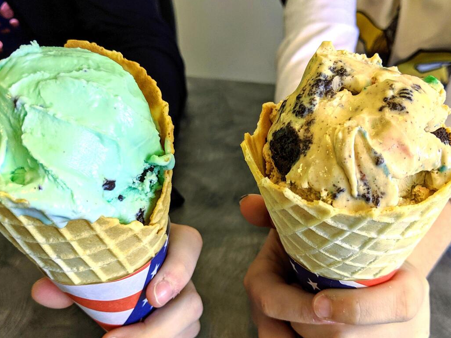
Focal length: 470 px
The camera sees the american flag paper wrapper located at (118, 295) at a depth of 7.0 inches.
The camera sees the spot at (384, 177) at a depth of 5.3 inches.
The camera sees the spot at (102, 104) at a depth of 5.7 inches.
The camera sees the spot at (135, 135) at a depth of 5.9 inches.
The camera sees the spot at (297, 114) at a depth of 5.7 inches.
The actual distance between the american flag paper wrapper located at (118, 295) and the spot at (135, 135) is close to 2.5 inches.
